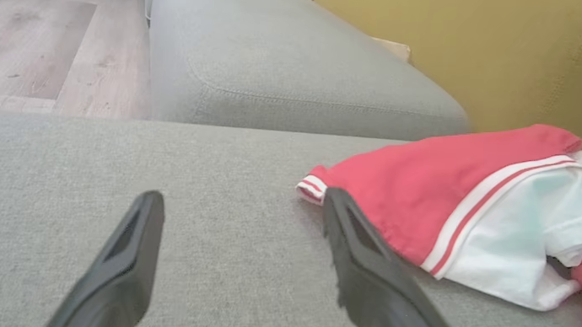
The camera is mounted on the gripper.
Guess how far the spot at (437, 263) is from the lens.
~275 mm
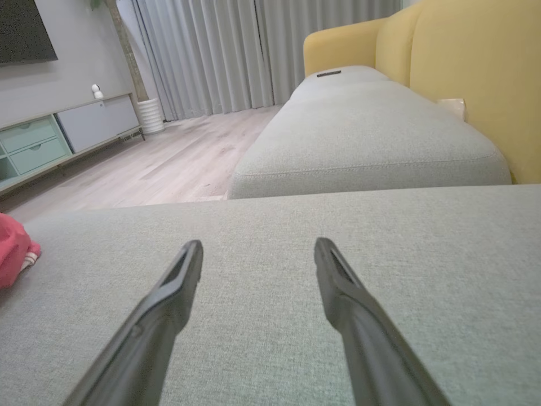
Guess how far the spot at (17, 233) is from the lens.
~290 mm
